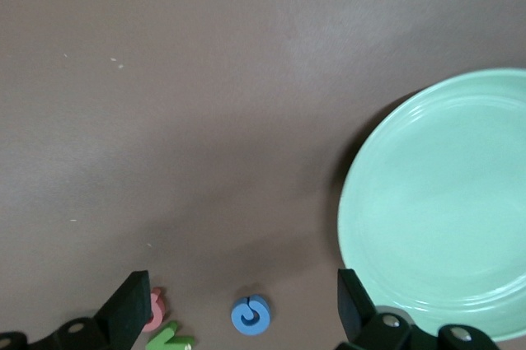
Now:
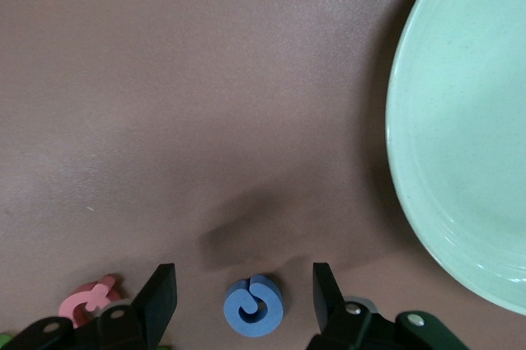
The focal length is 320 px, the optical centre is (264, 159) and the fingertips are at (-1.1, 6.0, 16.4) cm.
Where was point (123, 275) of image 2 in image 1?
[166, 288]
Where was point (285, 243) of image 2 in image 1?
[273, 274]
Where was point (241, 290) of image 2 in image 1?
[243, 304]
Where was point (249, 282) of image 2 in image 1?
[249, 299]
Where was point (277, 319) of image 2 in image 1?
[265, 324]
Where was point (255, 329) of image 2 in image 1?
[251, 329]
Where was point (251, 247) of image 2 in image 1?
[251, 276]
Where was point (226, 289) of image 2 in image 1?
[233, 303]
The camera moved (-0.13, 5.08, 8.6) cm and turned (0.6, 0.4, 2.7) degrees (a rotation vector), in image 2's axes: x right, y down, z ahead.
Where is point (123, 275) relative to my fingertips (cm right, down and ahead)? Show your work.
In image 1: (166, 288)
Lens distortion: small
Without the rotation = (166, 288) rotated by (-0.6, -0.4, -2.7) degrees = (169, 297)
Shift in x = 169 - 123 = 46 px
Pixels from centre = 169 - 264 = -95 px
Depth = (focal length * move right - pixels from centre * move ahead) / shift = (320 * (-0.13) - (-95) * 8.6) / 46 = (-41.6 - (-817)) / 46 = 775.4 / 46 = 16.9 cm
Right of the camera = (x - centre x) * depth / focal length = (123 - 264) * 16.9 / 320 = -7.4 cm
Down from the camera = (y - centre y) * depth / focal length = (275 - 159) * 16.9 / 320 = 6.1 cm
Offset = (right, down, depth) - fingertips = (-7.4, 6.1, 16.9) - (-1.1, 6.0, 16.4) = (-6.3, 0.1, 0.5) cm
Is that point where the fingertips would close? no
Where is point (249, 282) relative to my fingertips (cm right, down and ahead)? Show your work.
In image 1: (249, 299)
Lens distortion: small
Without the rotation = (249, 299) rotated by (-0.6, -0.4, -2.7) degrees = (253, 304)
Shift in y = 304 - 282 = 22 px
Pixels from centre = 304 - 159 = 145 px
Depth = (focal length * move down - pixels from centre * move ahead) / shift = (320 * 5.08 - 145 * 8.6) / 22 = (1625.6 - 1247) / 22 = 378.6 / 22 = 17.2 cm
Right of the camera = (x - centre x) * depth / focal length = (249 - 264) * 17.2 / 320 = -0.8 cm
Down from the camera = (y - centre y) * depth / focal length = (282 - 159) * 17.2 / 320 = 6.6 cm
Offset = (right, down, depth) - fingertips = (-0.8, 6.6, 17.2) - (-1.1, 6.0, 16.4) = (0.3, 0.6, 0.8) cm
Is that point where the fingertips would close? maybe
